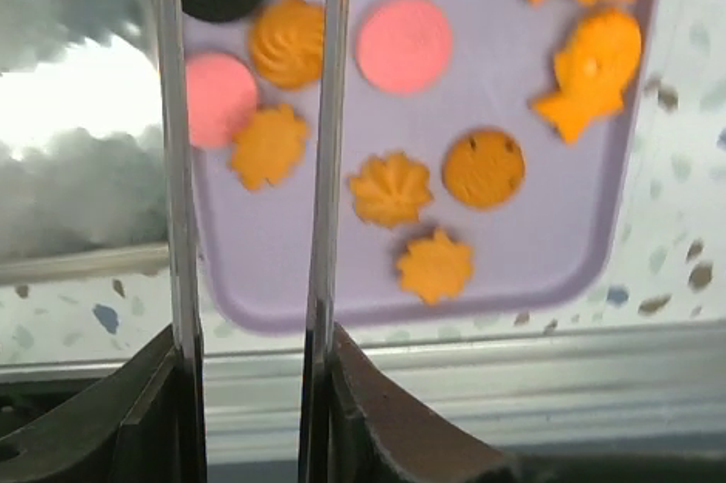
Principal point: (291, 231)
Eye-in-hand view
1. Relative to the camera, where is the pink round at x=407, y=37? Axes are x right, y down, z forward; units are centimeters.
(5.3, -8.8, 27.2)
